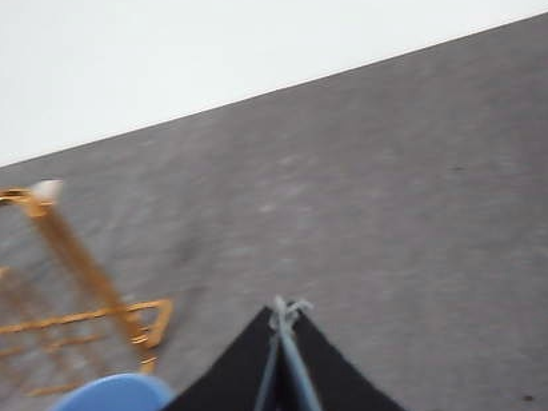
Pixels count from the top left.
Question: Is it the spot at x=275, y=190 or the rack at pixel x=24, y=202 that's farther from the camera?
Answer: spot at x=275, y=190

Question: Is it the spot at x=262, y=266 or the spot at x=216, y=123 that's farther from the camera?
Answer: spot at x=216, y=123

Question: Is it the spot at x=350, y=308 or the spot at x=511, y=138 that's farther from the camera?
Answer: spot at x=511, y=138

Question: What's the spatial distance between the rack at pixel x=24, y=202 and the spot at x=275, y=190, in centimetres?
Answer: 27.7

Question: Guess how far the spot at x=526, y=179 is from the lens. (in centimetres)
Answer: 49.6

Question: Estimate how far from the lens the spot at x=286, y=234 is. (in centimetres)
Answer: 54.5

